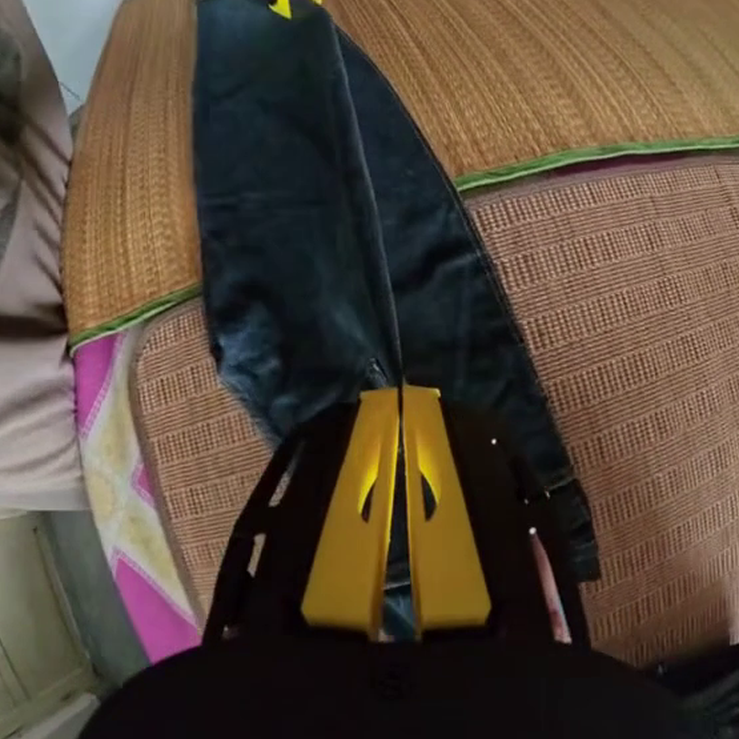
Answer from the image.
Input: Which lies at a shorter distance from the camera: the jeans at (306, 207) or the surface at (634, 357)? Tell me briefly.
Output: It's the surface at (634, 357).
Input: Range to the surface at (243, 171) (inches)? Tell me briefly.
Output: I'd say 16 inches.
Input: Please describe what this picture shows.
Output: A gripper with yellow jaws is positioned over a pair of dark trousers laid out on a surface covered with brown woven material.
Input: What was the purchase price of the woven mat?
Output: The photo does not indicate what the mat cost.
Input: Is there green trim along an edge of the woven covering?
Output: Yes, a green trim runs along its edge.
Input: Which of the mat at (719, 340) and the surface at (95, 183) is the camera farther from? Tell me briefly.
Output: It would be the surface at (95, 183).
